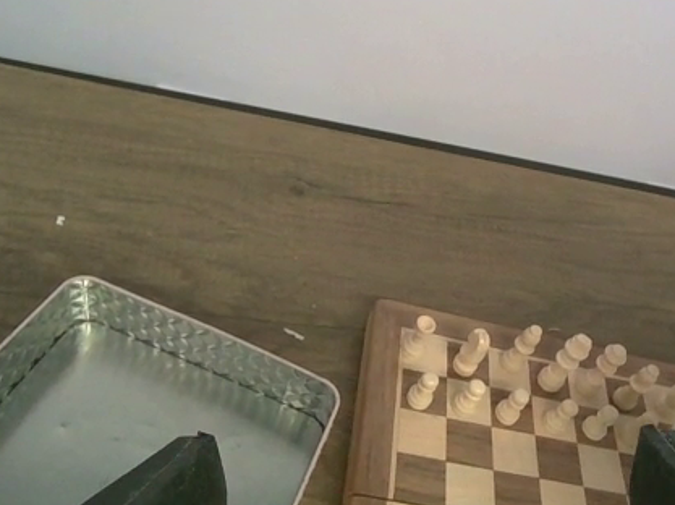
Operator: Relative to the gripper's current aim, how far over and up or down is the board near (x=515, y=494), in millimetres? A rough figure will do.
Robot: Right: 53 mm, down: 228 mm
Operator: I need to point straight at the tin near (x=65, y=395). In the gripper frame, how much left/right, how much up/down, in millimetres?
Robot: Left: 209 mm, down: 163 mm
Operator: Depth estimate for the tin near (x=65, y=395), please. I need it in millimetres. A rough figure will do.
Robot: 363 mm
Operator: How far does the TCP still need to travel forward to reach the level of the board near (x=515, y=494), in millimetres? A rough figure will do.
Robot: 210 mm
